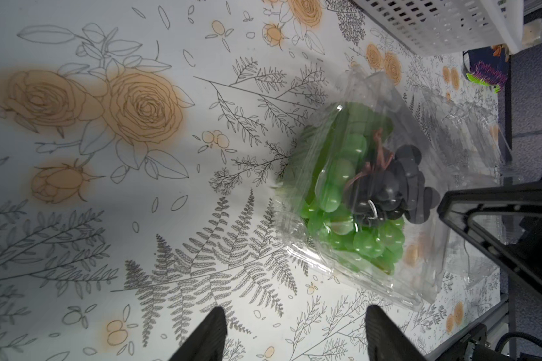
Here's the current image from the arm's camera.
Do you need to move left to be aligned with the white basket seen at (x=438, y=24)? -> No.
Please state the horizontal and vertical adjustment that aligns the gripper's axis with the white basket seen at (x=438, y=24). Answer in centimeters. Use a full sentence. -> Move the gripper 16.3 centimeters to the right and 13.1 centimeters up.
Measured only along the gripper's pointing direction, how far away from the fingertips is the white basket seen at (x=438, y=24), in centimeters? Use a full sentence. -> The fingertips would come level with the white basket seen at (x=438, y=24) after a forward move of 23.4 centimeters.
